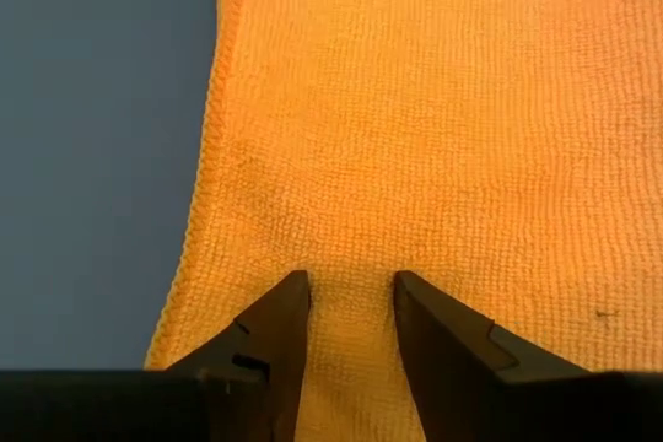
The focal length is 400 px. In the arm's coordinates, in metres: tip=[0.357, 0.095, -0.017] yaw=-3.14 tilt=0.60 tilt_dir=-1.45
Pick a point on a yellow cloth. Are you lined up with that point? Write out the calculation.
Yellow cloth: pixel (453, 139)
Going straight down, the gripper lands at: (346, 290)
Error right in the picture ≈ 0.032 m
Error up in the picture ≈ 0.043 m
Picture right, in the arm's axes = (cos(yaw), sin(yaw)) = (cos(-3.14), sin(-3.14)) = (-1.000, -0.002)
Picture up, in the arm's axes = (-sin(yaw), cos(yaw)) = (0.002, -1.000)
Move = error right × picture right + error up × picture up = 0.032 × (-1.000, -0.002) + 0.043 × (0.002, -1.000) = (-0.032, -0.043) m
Target = tip + move = (0.357, 0.095) + (-0.032, -0.043) = (0.325, 0.052) m
Length of the move = √((-0.032)² + (-0.043)²) = 0.054 m
Lined up (within 0.02 m)? 0.054 ≥ 0.02, so no
